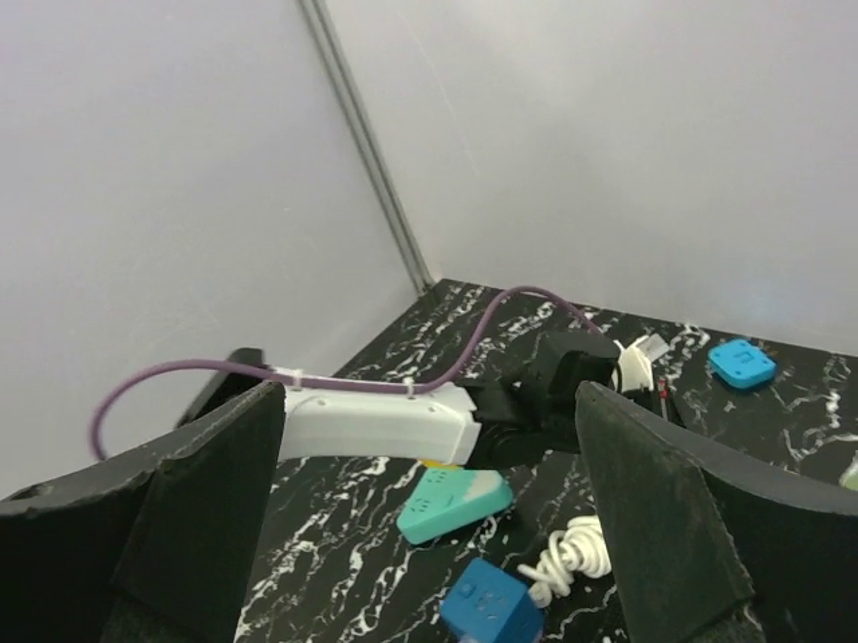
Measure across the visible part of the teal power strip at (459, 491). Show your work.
True span: about 13.2 cm
Endpoints: (398, 517), (501, 475)
Span in the image = sqrt((501 - 398)^2 + (517 - 475)^2) = 111 px
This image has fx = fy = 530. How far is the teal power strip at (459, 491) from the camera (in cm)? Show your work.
Depth = focal length * true span / span in the image = 530 * 13.2 / 111 = 63.0 cm
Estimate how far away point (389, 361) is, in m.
0.92
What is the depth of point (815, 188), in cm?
54.0
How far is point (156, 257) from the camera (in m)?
0.76
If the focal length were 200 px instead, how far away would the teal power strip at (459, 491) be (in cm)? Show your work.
Depth = focal length * true span / span in the image = 200 * 13.2 / 111 = 23.8 cm
